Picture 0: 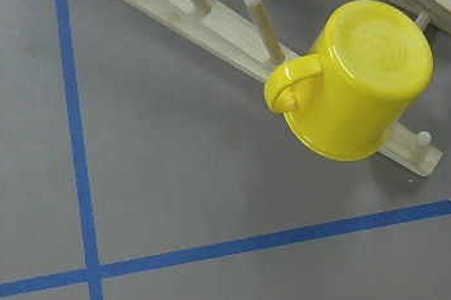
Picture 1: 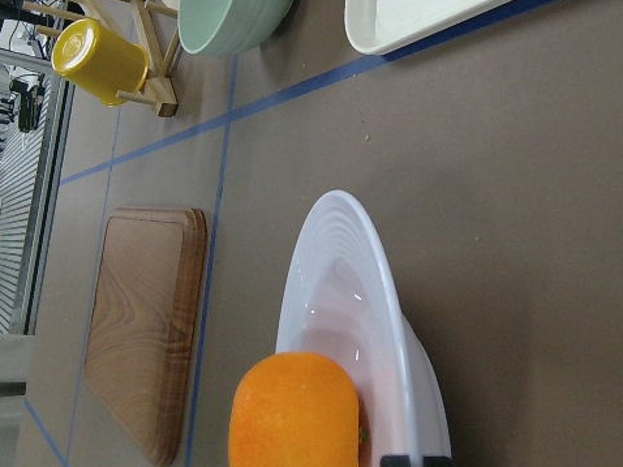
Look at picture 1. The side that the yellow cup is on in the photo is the left.
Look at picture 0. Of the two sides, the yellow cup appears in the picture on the right.
